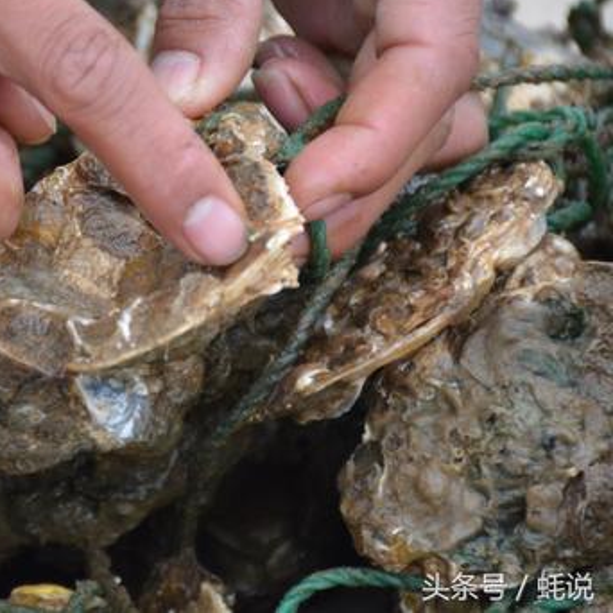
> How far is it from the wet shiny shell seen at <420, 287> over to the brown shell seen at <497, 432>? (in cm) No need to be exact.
3 centimetres
